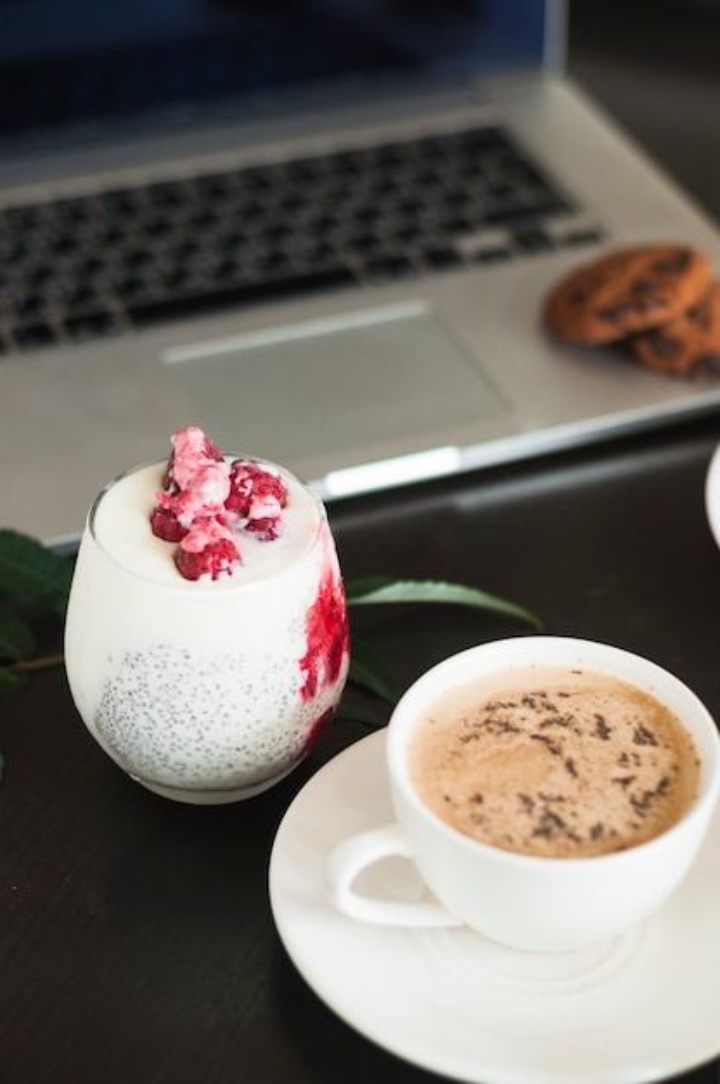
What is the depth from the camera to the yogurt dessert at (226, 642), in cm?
57.7
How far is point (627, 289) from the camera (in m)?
0.874
